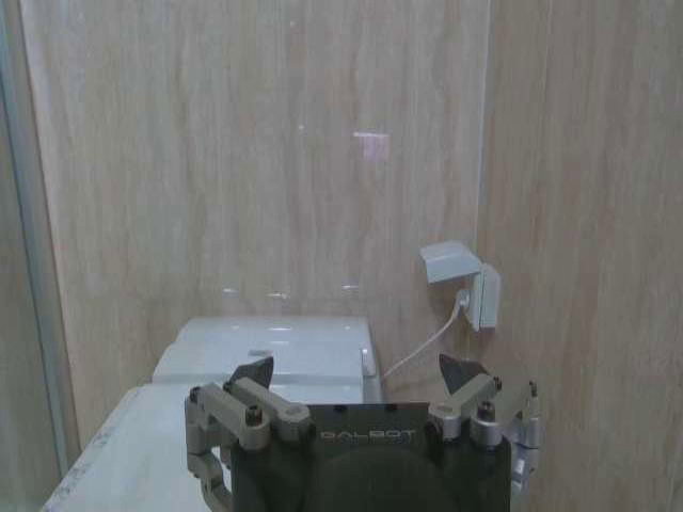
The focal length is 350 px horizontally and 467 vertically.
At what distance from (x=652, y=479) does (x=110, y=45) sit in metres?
1.090

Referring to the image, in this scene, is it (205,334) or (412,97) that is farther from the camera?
(412,97)

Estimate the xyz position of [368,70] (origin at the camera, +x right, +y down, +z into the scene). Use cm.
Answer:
(5.3, -32.1, 77.3)

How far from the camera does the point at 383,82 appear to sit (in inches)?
30.60

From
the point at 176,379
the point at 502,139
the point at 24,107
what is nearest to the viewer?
the point at 176,379

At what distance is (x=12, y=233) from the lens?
0.779 metres

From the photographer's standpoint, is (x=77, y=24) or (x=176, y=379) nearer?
(x=176, y=379)

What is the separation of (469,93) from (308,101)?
36.3 cm

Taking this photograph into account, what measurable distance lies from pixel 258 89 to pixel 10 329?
0.683 metres

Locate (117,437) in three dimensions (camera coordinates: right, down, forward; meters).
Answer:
(-0.322, 0.187, 0.485)

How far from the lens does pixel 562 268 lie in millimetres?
525

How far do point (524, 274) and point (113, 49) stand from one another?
92.9 cm

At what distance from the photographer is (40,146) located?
2.616 feet

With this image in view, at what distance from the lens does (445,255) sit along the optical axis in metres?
0.713

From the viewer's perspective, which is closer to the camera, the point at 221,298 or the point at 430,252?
the point at 430,252

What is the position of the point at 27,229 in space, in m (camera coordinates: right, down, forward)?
(-0.738, -0.056, 0.795)

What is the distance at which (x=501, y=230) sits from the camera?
701 mm

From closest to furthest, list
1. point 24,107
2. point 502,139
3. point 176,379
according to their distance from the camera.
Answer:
point 176,379 < point 502,139 < point 24,107

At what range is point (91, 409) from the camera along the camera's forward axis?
0.926 meters

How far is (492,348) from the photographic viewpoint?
739mm

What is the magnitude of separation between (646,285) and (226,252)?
775 millimetres

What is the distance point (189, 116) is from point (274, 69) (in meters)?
0.213

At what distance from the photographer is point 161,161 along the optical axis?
0.804 meters
